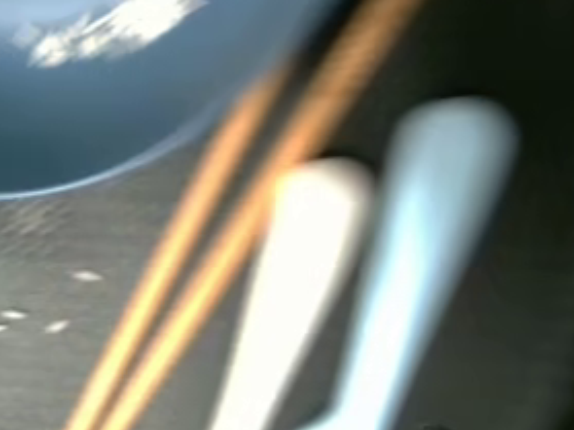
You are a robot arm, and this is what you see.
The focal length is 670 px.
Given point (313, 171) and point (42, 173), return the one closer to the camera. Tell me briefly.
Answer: Point (42, 173), it seems.
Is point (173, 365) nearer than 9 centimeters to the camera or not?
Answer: No.
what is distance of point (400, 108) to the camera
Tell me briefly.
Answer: Depth: 18.9 centimeters.
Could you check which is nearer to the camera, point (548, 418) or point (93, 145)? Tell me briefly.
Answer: Point (93, 145), it seems.
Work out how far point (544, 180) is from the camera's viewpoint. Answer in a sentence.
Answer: Its depth is about 19.0 centimeters.
